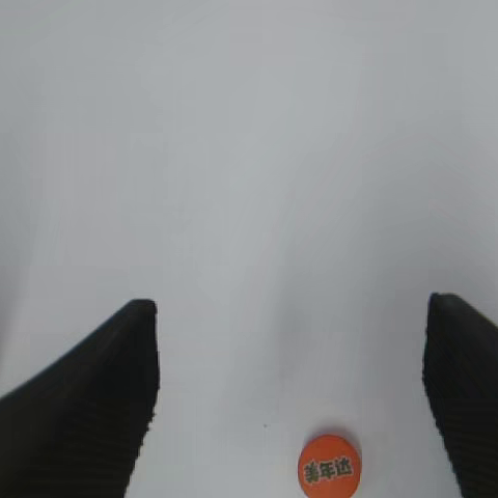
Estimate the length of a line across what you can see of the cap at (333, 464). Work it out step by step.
True span ≈ 2.8 cm
Opposite edges: (298, 464), (361, 464)
Span in the image = 361 − 298 = 63 px
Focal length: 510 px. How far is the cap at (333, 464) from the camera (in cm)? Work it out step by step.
Depth = focal length × true span ÷ span in the image = 510 × 2.8 ÷ 63 = 22.7 cm
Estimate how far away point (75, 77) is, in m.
0.329
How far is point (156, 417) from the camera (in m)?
0.254
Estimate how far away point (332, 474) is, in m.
0.224
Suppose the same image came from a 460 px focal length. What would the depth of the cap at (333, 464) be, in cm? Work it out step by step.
Depth = focal length × true span ÷ span in the image = 460 × 2.8 ÷ 63 = 20.4 cm
